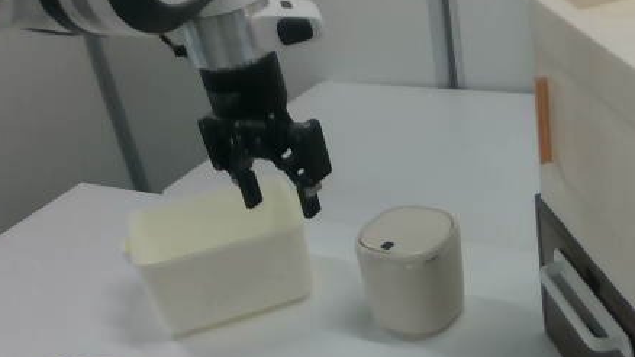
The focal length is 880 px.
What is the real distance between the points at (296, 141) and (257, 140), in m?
0.044
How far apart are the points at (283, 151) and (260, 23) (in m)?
0.133
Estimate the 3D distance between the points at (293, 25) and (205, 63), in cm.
8.7
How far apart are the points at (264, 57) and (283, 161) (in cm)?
10.0
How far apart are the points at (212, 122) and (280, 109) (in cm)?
9.6
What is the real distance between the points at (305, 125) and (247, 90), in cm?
6.2
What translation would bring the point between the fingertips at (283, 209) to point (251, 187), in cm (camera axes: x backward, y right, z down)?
-0.9, -3.5, -2.4
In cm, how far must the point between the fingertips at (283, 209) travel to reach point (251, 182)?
4.7
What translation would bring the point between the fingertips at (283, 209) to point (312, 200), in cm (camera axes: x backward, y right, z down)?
4.1, 3.6, -0.5
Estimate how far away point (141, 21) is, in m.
0.697
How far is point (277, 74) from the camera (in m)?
0.838
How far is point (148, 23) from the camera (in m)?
0.703
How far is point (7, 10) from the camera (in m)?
0.719
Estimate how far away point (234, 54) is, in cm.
79.3
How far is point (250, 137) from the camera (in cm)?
87.5
